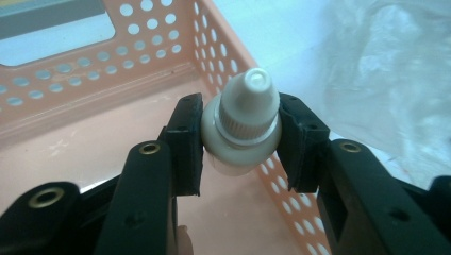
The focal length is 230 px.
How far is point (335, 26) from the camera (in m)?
0.262
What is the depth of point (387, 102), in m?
0.225
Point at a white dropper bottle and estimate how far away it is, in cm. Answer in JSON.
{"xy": [241, 125], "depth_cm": 8.3}
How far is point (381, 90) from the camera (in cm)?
23.1
